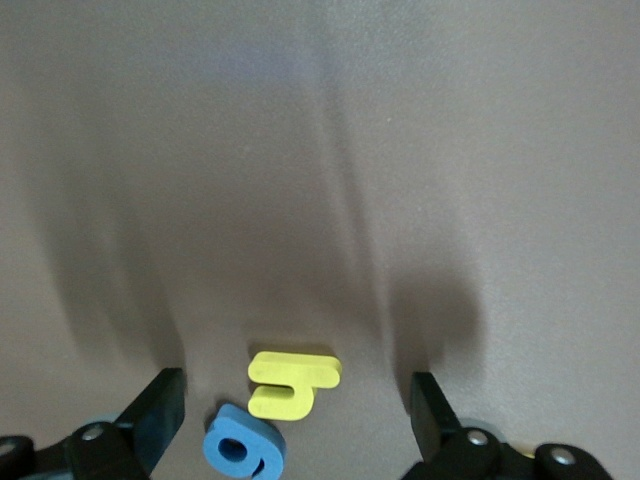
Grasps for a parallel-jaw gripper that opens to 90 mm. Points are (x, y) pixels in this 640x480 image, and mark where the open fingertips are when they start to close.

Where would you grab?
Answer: [[207, 377], [391, 391]]

